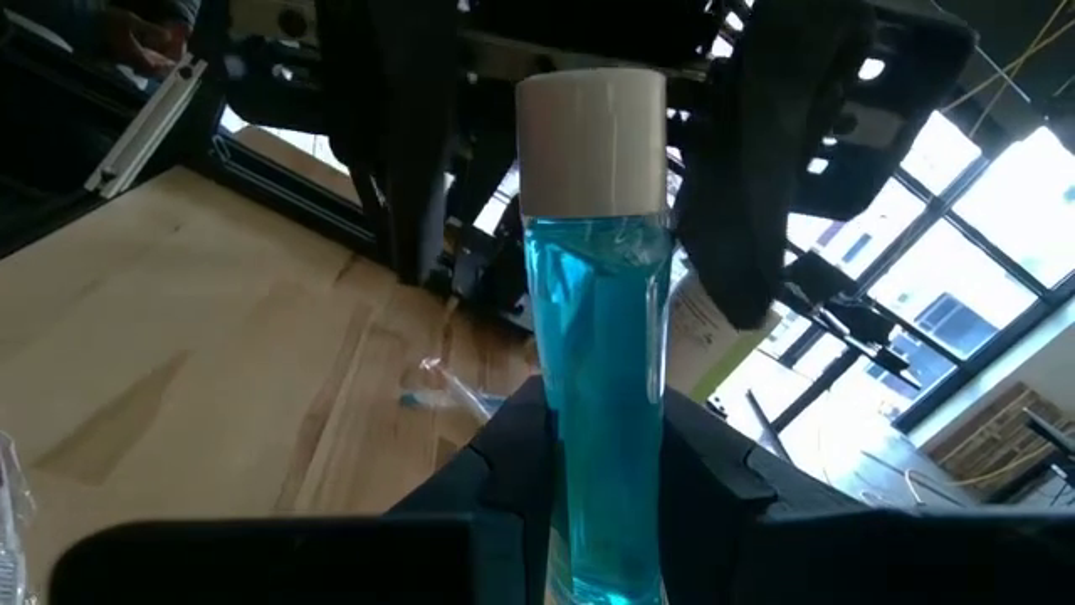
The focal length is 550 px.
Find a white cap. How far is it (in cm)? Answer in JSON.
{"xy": [592, 136], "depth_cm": 8.0}
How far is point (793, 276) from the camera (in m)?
2.604
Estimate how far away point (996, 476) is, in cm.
391.8
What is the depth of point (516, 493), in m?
0.062
